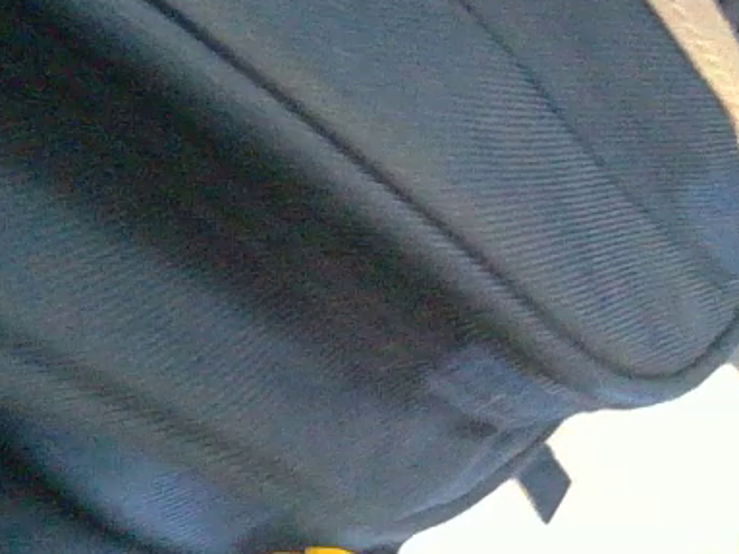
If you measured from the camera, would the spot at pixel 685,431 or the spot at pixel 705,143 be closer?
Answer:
The spot at pixel 705,143
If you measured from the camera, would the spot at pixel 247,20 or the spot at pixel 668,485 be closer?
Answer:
The spot at pixel 247,20
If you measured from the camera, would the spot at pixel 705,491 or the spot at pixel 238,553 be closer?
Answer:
The spot at pixel 238,553
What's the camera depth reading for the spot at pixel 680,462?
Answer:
422 millimetres
